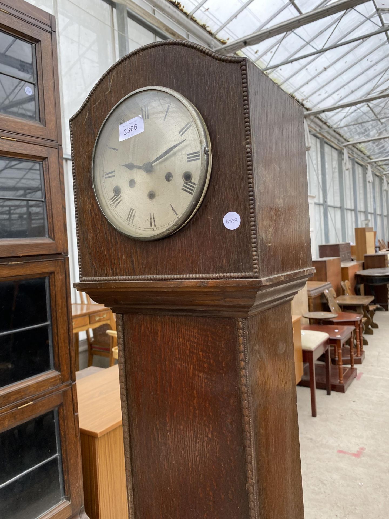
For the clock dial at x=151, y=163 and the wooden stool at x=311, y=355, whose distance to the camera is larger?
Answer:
wooden stool
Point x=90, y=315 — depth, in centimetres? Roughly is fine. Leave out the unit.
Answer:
276
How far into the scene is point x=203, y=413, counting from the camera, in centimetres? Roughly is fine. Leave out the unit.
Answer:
105
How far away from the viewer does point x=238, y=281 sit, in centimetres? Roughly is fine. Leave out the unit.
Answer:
97
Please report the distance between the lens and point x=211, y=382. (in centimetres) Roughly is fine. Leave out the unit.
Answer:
104
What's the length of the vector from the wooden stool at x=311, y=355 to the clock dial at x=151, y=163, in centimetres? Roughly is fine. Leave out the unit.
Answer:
178
